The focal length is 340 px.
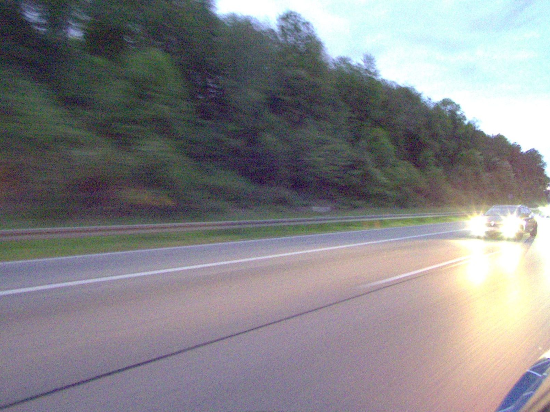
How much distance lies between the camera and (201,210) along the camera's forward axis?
68.5 feet

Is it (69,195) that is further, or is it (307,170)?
(307,170)

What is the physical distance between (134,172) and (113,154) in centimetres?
159

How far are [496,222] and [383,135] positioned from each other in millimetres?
35533

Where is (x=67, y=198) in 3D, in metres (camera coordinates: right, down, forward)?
(-10.82, -0.35, 17.46)

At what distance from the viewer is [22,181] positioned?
17120 mm

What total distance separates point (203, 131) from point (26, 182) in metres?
15.9

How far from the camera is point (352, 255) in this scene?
10.0m

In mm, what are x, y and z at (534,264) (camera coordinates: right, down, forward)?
(6370, 1388, 8640)

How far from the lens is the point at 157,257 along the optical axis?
9430 millimetres

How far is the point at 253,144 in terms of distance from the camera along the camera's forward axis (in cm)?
3386

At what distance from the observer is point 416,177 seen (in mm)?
47781

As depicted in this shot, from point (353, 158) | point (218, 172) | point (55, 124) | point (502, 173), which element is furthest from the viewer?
point (502, 173)

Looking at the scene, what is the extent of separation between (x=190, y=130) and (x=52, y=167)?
17187 millimetres

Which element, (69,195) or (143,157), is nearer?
(69,195)

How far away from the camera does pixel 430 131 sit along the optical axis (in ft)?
203

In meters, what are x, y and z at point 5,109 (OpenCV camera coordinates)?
(-15.55, -5.38, 19.11)

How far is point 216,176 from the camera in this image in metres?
26.0

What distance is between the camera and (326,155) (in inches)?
1431

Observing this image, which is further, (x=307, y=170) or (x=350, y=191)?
(x=350, y=191)

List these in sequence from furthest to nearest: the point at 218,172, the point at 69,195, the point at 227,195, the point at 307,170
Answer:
the point at 307,170 → the point at 218,172 → the point at 227,195 → the point at 69,195

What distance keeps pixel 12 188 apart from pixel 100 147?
5.23 m

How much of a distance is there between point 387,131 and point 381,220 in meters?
30.3
